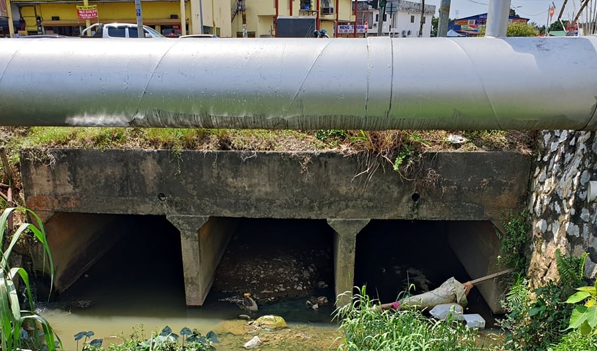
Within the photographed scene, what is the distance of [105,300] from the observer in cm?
624

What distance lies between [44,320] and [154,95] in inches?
67.3

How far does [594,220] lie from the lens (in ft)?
12.2

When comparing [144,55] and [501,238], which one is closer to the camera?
[144,55]

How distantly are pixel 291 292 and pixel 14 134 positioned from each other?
4829 mm

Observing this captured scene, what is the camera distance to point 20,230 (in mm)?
2491

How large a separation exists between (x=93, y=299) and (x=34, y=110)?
4.16 metres

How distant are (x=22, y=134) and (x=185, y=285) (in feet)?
11.0

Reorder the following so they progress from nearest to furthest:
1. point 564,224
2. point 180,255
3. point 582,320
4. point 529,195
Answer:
point 582,320, point 564,224, point 529,195, point 180,255

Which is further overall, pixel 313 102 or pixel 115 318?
pixel 115 318

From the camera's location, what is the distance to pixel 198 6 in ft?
66.6

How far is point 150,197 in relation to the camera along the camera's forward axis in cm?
557

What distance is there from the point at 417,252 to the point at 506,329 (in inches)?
109

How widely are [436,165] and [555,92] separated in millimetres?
2498

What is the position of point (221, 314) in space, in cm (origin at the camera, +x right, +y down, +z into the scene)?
(-109, 196, 597)

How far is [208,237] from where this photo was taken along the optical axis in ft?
21.1

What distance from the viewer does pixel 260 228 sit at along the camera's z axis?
28.8 ft

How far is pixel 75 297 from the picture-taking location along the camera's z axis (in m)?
6.28

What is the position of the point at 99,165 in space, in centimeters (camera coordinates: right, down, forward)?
(-258, -13, 547)

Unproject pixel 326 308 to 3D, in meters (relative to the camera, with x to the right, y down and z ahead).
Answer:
(0.40, 1.94, 6.18)

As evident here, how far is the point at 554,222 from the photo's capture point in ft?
14.6

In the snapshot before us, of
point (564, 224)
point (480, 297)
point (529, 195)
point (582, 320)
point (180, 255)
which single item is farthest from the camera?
point (180, 255)
